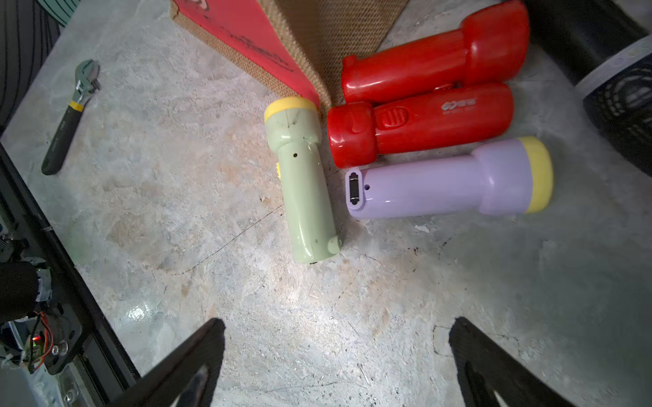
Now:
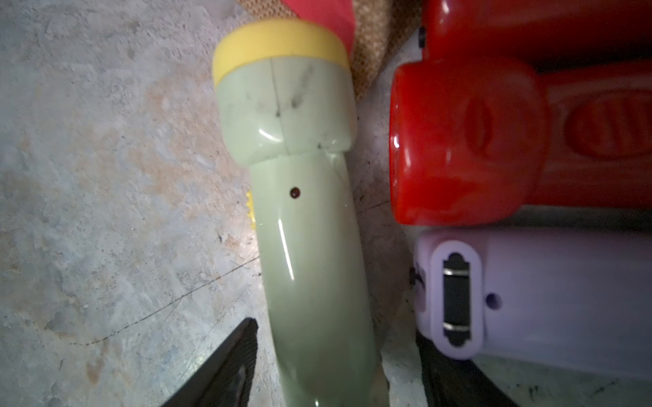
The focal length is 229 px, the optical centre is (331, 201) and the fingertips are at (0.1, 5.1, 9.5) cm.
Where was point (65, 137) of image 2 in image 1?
[179, 160]
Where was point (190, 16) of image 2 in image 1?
[247, 96]
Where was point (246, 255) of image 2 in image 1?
[274, 206]
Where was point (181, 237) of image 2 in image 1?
[240, 202]
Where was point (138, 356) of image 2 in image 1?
[213, 274]
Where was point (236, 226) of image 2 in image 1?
[269, 191]
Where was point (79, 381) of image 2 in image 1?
[176, 297]
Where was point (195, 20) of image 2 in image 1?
[249, 98]
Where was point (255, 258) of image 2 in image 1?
[279, 206]
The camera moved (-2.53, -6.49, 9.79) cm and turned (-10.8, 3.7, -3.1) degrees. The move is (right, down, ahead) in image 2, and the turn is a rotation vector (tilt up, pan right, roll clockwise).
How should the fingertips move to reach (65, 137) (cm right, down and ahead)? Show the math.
Same point in image 1: (179, 160)
Lens distortion: small
Corrected for the turn = (179, 160) rotated by (10.8, -3.7, 3.1) degrees = (151, 100)
Parallax in x = 151 − 65 = 86 px
Pixels from centre = 151 − 331 = -180 px
Depth = (focal length × move right − pixels from centre × move ahead) / parallax = (229 × (-2.53) − (-180) × 9.79) / 86 = (-579.37 − (-1762.2)) / 86 = 1182.83 / 86 = 13.8 cm
Right of the camera ≈ -16.1 cm
Down from the camera ≈ -3.5 cm
Offset = (right, down, depth) − fingertips = (-16.1, -3.5, 13.8) − (0.1, 5.1, 9.5) = (-16.2, -8.6, 4.3) cm
Is that point where the fingertips would close? no
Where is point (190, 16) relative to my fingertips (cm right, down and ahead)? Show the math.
Same point in image 1: (247, 96)
Lens distortion: small
Corrected for the turn = (247, 96) rotated by (10.8, -3.7, 3.1) degrees = (226, 28)
Parallax in x = 226 − 190 = 36 px
Pixels from centre = 226 − 331 = -105 px
Depth = (focal length × move right − pixels from centre × move ahead) / parallax = (229 × (-2.53) − (-105) × 9.79) / 36 = (-579.37 − (-1027.95)) / 36 = 448.58 / 36 = 12.5 cm
Right of the camera ≈ -7.8 cm
Down from the camera ≈ -9.5 cm
Offset = (right, down, depth) − fingertips = (-7.8, -9.5, 12.5) − (0.1, 5.1, 9.5) = (-7.9, -14.6, 3.0) cm
Is that point where the fingertips would close? no
